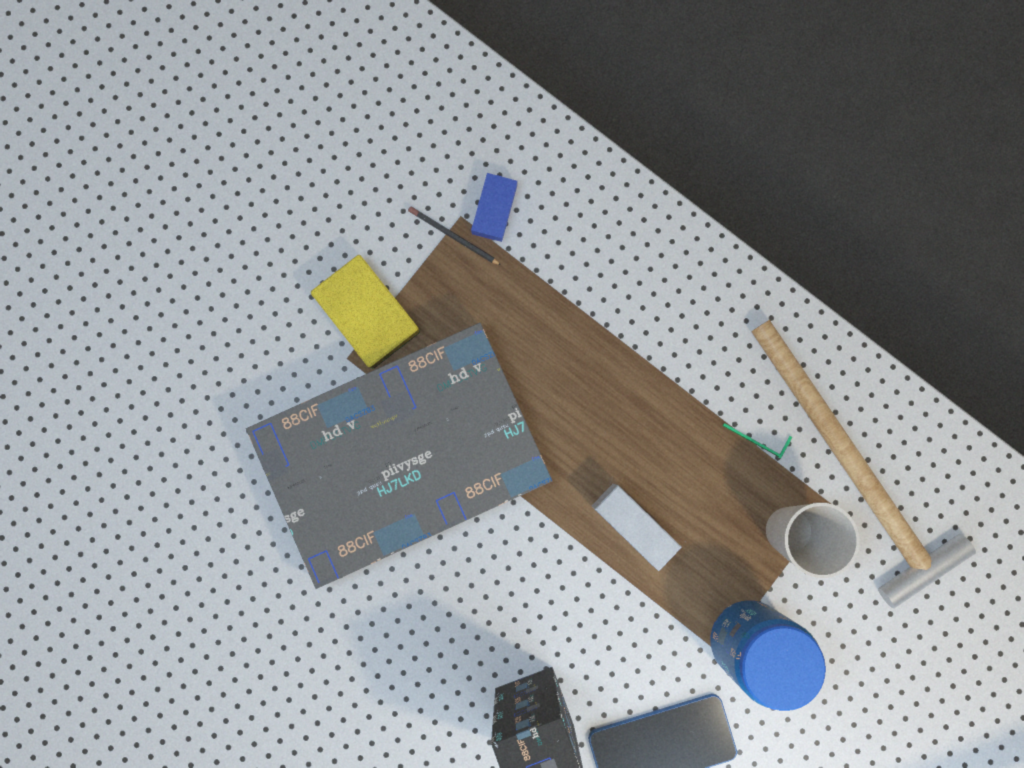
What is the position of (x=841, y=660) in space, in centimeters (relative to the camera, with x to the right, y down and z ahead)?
(37.0, 31.0, 106.1)

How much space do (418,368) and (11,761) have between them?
0.634m

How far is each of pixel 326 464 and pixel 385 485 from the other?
0.223 feet

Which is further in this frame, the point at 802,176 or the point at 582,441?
the point at 802,176

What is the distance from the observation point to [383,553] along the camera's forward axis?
1017mm

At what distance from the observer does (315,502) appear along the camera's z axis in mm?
1021

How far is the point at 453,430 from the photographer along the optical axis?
102.6cm

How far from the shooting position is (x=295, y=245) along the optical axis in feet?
3.589

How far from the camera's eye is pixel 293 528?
3.344 ft

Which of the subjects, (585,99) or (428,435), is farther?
(585,99)

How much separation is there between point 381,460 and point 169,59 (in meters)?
0.539

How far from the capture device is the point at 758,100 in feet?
5.949

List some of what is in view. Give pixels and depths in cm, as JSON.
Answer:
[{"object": "block", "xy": [636, 526], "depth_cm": 101.5}, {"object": "box", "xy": [398, 455], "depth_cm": 102.4}]

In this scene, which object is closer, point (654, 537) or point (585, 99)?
point (654, 537)

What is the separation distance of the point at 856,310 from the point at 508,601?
1047 millimetres

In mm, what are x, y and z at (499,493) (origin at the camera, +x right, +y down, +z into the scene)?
(-14, 118, 1021)

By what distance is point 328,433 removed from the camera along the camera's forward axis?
102.6cm

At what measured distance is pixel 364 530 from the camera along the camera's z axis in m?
1.019
